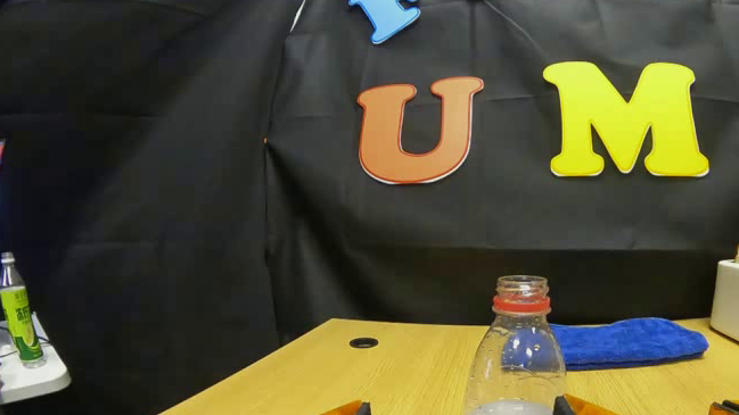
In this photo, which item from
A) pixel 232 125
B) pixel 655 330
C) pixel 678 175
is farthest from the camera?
pixel 232 125

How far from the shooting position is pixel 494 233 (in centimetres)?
64.8

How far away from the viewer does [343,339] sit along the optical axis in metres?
0.604

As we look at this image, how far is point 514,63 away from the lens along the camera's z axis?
27.33 inches

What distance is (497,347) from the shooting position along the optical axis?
15.2cm

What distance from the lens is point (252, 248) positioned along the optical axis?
31.37 inches

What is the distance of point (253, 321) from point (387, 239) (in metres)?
0.377

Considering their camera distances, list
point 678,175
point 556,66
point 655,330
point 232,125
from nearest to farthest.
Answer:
point 655,330, point 678,175, point 556,66, point 232,125

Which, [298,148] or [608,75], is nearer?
[608,75]

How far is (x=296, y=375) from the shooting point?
0.448 meters

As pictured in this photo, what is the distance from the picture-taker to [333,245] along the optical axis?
0.801 meters

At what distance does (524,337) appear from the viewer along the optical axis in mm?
148

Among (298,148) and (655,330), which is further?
(298,148)

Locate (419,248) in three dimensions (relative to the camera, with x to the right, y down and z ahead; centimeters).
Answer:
(9.9, 9.3, 71.0)

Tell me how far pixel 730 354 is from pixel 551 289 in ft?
1.206

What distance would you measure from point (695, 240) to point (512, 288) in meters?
0.620

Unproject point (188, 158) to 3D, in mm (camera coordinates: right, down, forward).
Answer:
(-403, -130, 718)

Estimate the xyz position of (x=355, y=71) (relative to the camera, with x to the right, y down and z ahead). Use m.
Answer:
(-0.053, -0.393, 0.866)

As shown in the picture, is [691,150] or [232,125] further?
[232,125]

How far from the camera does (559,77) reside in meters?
0.633

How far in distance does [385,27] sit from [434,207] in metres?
0.584

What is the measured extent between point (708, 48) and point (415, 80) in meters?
0.718

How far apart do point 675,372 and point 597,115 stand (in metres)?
0.554
